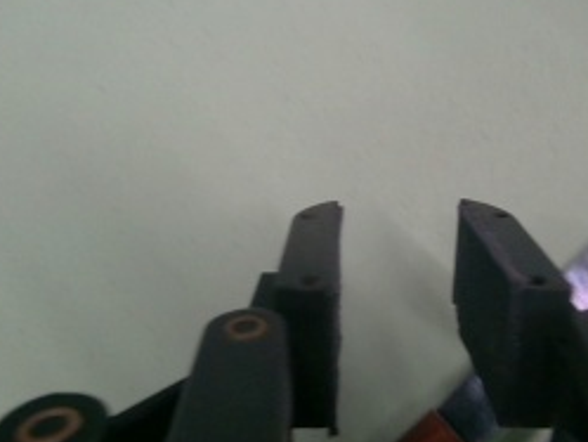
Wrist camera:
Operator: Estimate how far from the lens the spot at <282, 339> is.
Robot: around 3 inches
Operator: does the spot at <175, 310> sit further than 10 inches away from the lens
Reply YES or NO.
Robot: NO
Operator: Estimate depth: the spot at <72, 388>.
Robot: around 6 inches
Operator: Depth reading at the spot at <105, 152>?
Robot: around 6 inches
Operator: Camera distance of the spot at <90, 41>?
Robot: around 7 inches
